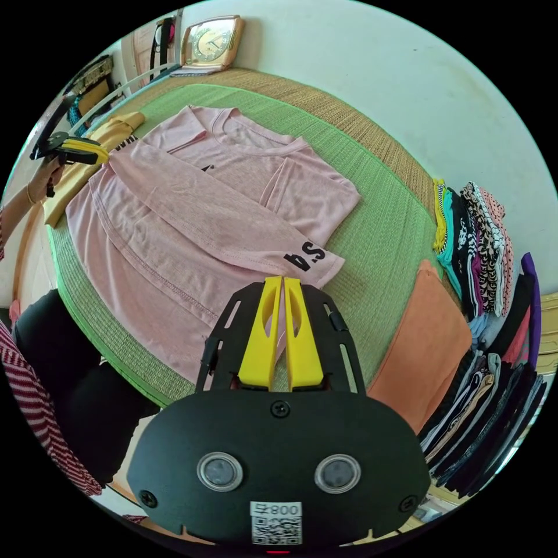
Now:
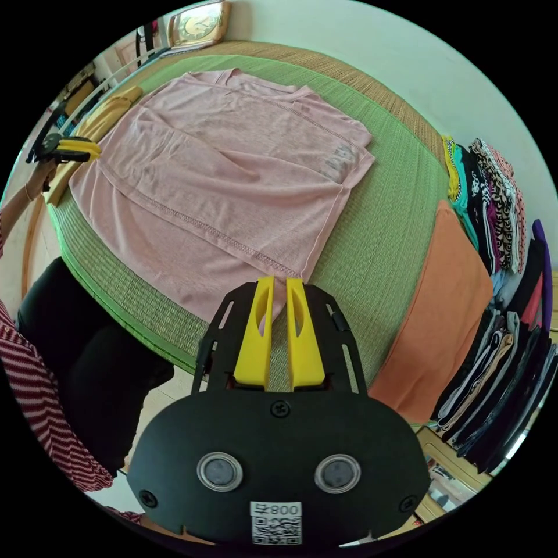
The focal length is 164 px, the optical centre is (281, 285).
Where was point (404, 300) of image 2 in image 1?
[375, 361]
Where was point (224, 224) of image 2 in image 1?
[208, 300]
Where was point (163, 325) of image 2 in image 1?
[155, 378]
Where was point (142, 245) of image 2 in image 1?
[135, 307]
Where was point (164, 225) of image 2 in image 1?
[154, 291]
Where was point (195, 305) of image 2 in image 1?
[182, 370]
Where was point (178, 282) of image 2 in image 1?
[168, 347]
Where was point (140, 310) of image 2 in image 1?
[134, 363]
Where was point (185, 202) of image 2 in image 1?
[174, 271]
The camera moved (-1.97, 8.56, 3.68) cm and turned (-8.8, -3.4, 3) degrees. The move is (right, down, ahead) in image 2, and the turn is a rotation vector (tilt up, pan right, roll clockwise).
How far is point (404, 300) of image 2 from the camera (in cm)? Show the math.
In image 1: (375, 361)
Lens distortion: too large to triangulate
Estimated depth ≈ 30.8 cm
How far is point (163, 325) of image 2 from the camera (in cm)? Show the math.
In image 1: (155, 378)
Lens distortion: too large to triangulate
Estimated depth ≈ 23.0 cm
